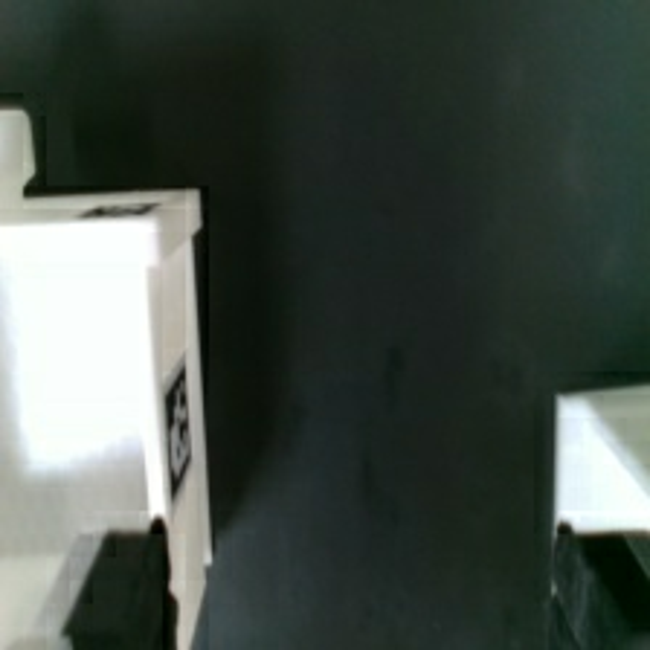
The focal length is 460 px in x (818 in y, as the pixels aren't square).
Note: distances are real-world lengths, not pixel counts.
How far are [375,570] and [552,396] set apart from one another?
0.261 feet

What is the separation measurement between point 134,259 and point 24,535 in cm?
10.8

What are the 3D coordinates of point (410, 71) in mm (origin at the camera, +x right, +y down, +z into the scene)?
(29, -49, 162)

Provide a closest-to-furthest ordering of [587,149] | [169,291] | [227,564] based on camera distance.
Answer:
[169,291], [587,149], [227,564]

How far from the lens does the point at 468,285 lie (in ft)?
0.564

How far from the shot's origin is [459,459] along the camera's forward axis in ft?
0.595

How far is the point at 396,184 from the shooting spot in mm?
167

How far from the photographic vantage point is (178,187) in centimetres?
16.7

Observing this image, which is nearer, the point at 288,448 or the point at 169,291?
the point at 169,291

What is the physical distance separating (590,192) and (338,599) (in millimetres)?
131

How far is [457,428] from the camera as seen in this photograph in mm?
180

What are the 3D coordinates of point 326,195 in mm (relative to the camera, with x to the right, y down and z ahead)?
(-1, -26, 167)

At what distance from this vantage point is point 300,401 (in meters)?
0.178

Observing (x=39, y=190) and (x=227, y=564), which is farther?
(x=227, y=564)

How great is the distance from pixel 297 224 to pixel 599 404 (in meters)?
0.119

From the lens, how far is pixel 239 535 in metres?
0.185

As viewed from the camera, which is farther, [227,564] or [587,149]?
[227,564]

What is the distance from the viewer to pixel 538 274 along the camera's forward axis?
17.2cm

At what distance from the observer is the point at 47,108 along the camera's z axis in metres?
0.163

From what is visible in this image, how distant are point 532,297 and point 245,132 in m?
0.112

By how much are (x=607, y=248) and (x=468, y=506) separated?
0.075m

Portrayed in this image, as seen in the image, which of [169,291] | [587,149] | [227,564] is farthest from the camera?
[227,564]

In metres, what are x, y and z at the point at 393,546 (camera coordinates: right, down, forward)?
(0.026, 0.052, 0.186)
